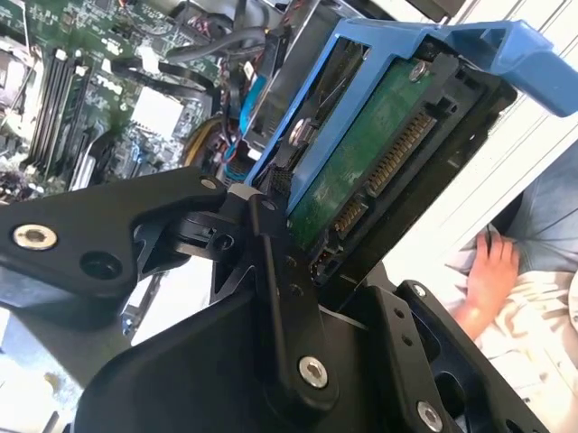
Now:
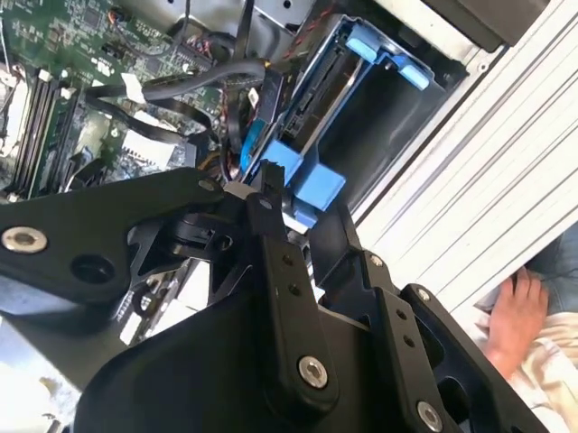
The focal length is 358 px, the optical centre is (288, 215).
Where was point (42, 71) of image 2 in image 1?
[59, 51]
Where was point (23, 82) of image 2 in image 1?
[40, 62]
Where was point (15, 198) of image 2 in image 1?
[33, 170]
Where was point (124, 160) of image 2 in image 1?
[132, 132]
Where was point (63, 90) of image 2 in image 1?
[78, 68]
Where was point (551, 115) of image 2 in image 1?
hidden
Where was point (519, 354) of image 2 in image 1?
[493, 309]
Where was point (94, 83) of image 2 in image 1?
[104, 61]
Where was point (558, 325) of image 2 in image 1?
[527, 282]
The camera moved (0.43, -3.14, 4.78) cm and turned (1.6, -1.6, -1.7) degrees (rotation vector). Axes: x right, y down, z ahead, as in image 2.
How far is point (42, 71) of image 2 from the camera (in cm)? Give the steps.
Match in image 1: (59, 51)
Lens distortion: small
Corrected for the turn = (59, 51) rotated by (-1.6, 1.6, 1.7) degrees = (80, 59)
Parallax in x = 80 - 42 = 38 px
Pixels from centre = 80 - 288 = -208 px
Depth = (focal length * move right - pixels from centre * move ahead) / parallax = (358 * 0.43 - (-208) * 4.78) / 38 = (153.94 - (-994.24)) / 38 = 1148.18 / 38 = 30.2 cm
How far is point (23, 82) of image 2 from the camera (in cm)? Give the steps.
Match in image 1: (40, 62)
Lens distortion: small
Corrected for the turn = (40, 62) rotated by (-1.6, 1.6, 1.7) degrees = (62, 69)
Parallax in x = 62 - 23 = 39 px
Pixels from centre = 62 - 288 = -226 px
Depth = (focal length * move right - pixels from centre * move ahead) / parallax = (358 * 0.43 - (-226) * 4.78) / 39 = (153.94 - (-1080.28)) / 39 = 1234.22 / 39 = 31.6 cm
